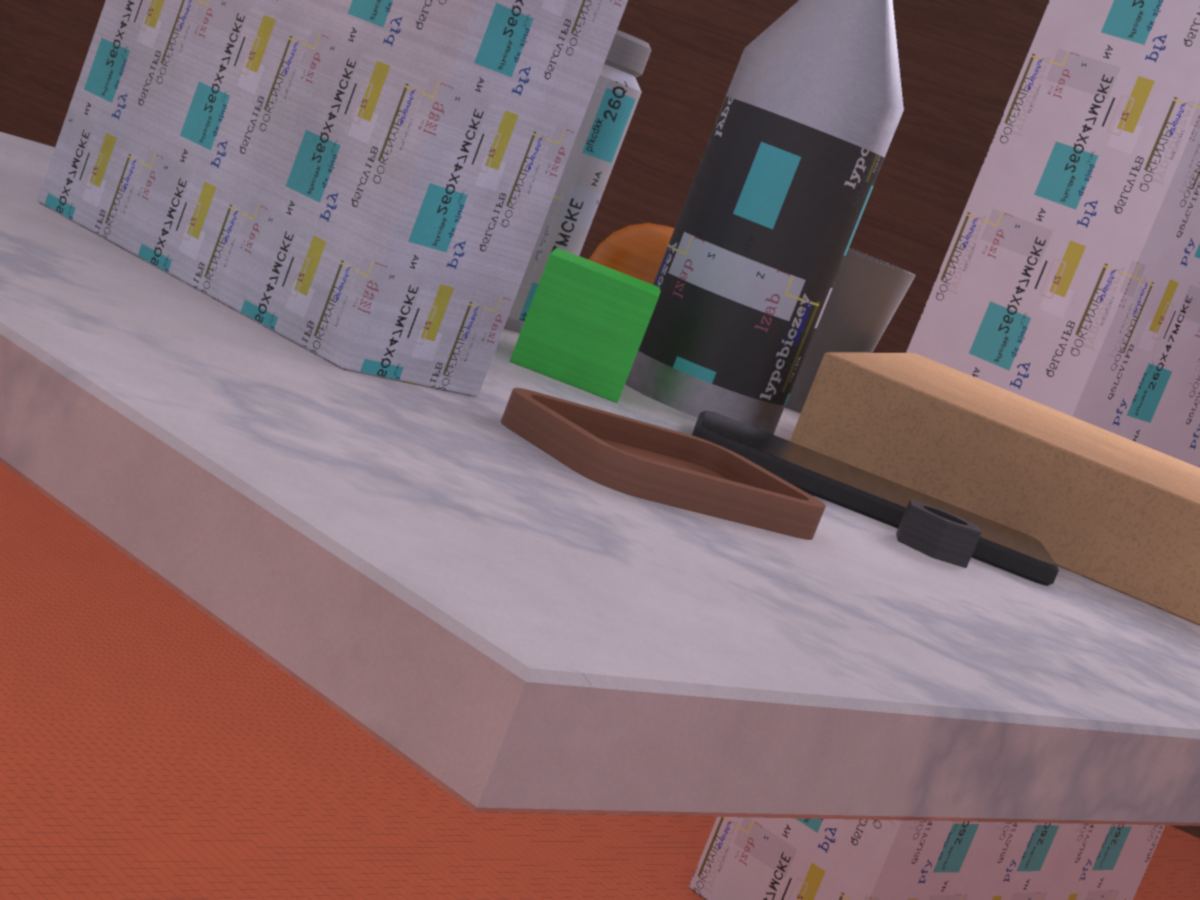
The actual distance between the tray at [656, 476] and the spot at pixel [741, 172] is close to 26.5 centimetres.
The actual distance between the nut at [938, 533] and the block at [585, 324] is close to 16.4 centimetres.
The actual distance between the spot at pixel [327, 359] and the phone at [871, 493] is close to 22.2 centimetres.
